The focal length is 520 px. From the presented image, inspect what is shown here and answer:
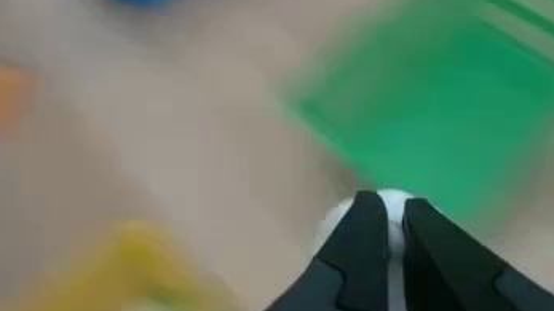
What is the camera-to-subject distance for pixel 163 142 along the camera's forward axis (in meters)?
0.344

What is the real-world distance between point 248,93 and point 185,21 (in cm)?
8.8

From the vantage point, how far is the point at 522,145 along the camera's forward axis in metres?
0.271

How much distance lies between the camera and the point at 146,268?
270 millimetres

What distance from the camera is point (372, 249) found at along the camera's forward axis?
7.8cm

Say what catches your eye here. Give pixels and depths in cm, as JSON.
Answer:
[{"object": "small white bulb", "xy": [395, 216], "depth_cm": 9.5}]

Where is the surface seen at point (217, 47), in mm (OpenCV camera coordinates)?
(-40, -76, 369)

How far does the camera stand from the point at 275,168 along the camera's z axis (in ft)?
1.025

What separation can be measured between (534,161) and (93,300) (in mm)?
236

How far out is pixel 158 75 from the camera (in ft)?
1.219

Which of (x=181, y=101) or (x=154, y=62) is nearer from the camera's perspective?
(x=181, y=101)

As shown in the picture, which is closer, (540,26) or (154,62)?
(540,26)

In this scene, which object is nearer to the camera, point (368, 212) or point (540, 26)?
point (368, 212)

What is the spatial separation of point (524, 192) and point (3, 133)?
13.49 inches

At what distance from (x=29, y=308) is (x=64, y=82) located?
0.624 ft

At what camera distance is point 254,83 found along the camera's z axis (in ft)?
1.132

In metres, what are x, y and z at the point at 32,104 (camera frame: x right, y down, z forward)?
(-0.169, -0.037, 0.391)

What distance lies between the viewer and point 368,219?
9.1cm
